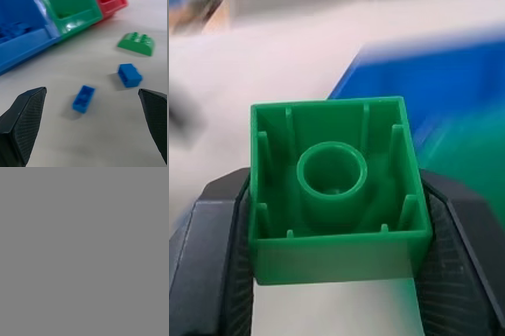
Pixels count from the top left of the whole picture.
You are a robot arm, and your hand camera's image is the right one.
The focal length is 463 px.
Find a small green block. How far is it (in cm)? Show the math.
Location: (335, 207)
Opposite edges: (334, 101), (342, 281)
Apparent span = √((342 - 334)² + (281 - 101)²) = 180 px
Actual span ≈ 3.6 cm
Depth = focal length · actual span / apparent span = 463 · 3.6 / 180 = 9.3 cm
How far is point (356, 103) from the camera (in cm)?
9.5
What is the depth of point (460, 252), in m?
0.067
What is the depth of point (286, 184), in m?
0.098
